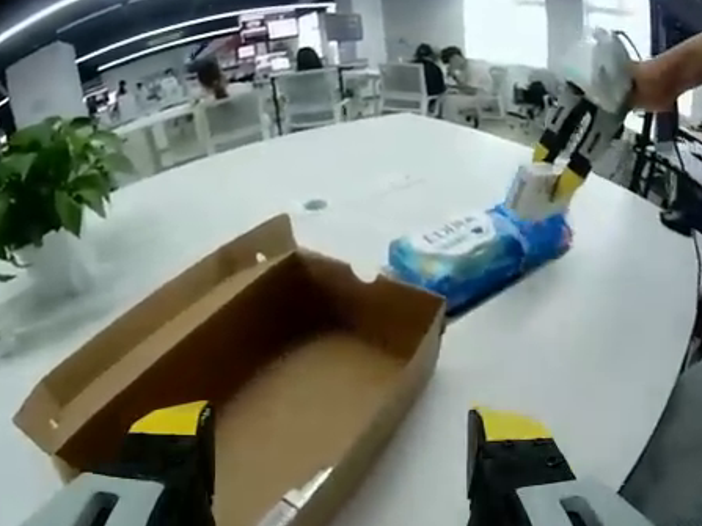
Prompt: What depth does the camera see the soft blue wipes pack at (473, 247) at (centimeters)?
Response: Seen from the camera, the soft blue wipes pack at (473, 247) lies at a depth of 33.7 centimetres.

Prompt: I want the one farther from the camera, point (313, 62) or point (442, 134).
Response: Depth comparison of point (313, 62) and point (442, 134): the farther is point (313, 62).

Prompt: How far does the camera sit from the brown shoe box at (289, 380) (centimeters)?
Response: The brown shoe box at (289, 380) lies at roughly 29.3 centimetres from the camera.

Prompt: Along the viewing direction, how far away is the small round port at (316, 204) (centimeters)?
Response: The small round port at (316, 204) lies at roughly 59.1 centimetres from the camera.

